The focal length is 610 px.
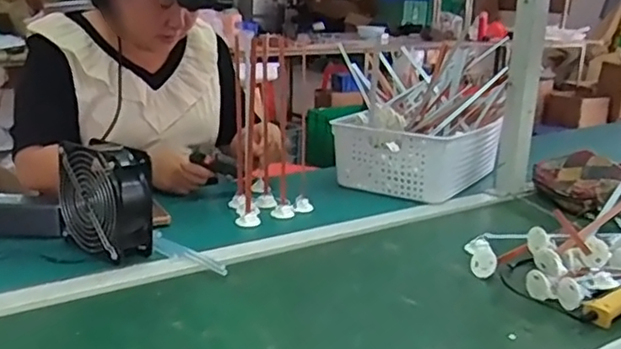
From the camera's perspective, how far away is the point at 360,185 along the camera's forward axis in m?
1.208

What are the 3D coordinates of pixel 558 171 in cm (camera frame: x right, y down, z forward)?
(48.4, -0.6, 119.1)

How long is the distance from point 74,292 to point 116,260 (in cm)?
7.8

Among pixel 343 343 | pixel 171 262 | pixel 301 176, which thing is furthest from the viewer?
pixel 301 176

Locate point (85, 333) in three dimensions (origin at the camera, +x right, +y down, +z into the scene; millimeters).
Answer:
(-247, 174, 671)

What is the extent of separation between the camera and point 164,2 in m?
1.221

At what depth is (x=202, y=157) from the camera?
112.1 cm

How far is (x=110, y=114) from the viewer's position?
121.0 centimetres

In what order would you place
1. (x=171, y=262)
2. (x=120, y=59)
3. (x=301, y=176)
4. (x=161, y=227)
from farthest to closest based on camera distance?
(x=120, y=59) > (x=301, y=176) > (x=161, y=227) > (x=171, y=262)

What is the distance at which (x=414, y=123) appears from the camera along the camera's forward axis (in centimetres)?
120.5

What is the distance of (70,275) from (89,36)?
0.598 metres

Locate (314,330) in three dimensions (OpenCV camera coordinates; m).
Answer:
(0.004, 0.180, 0.702)

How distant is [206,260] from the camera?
0.831m

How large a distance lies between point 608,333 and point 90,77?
0.986m

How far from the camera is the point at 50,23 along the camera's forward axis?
120.2 centimetres

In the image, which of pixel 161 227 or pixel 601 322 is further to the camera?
pixel 161 227

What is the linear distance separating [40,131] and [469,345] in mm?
920

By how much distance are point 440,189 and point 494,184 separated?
19.9cm

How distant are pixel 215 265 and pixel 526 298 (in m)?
0.401

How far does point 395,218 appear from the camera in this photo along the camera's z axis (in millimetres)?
1019

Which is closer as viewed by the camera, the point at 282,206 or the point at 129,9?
the point at 282,206

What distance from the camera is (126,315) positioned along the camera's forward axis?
0.709 meters
